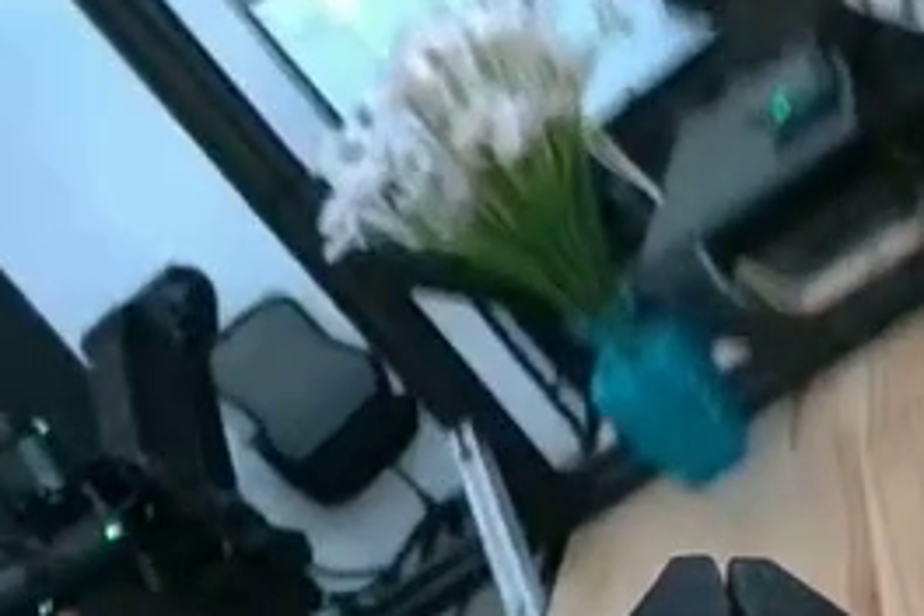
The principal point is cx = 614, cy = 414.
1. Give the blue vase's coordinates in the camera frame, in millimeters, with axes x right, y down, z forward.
(18, -11, 691)
